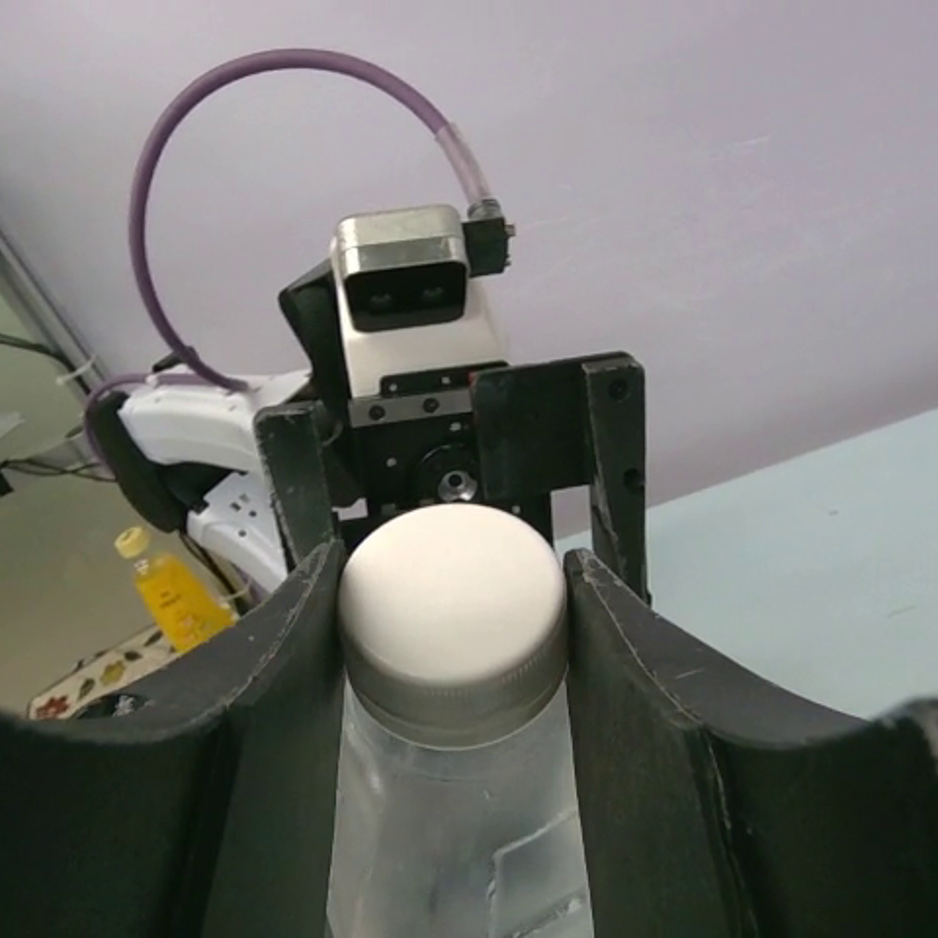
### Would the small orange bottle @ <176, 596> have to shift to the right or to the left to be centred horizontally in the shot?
right

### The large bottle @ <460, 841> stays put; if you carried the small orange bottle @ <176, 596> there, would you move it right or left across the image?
right

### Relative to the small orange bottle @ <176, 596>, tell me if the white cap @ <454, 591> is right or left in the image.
right

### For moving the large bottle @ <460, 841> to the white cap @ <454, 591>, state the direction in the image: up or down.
up

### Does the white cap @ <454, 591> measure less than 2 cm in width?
nope

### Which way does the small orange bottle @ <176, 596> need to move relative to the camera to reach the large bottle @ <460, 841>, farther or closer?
closer

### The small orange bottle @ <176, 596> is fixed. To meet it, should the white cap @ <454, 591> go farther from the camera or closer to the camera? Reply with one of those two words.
farther

